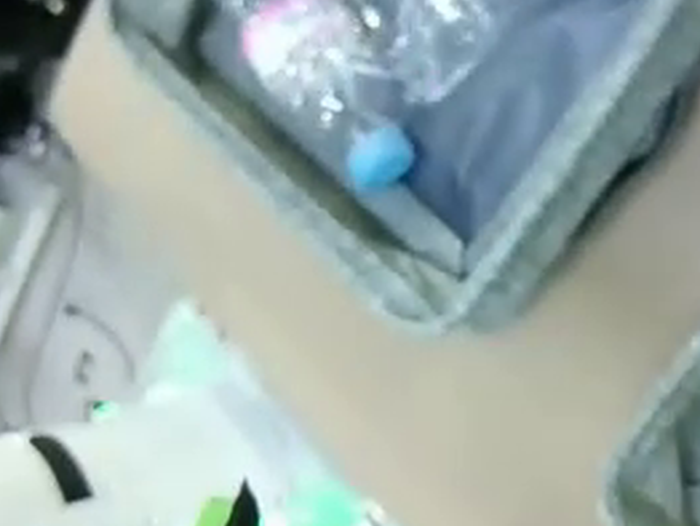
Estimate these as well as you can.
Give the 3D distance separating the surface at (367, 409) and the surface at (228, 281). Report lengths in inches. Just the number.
4.7
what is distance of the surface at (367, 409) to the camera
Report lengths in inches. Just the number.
20.6
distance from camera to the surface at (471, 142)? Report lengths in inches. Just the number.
18.7
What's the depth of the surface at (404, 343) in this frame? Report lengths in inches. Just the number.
20.0
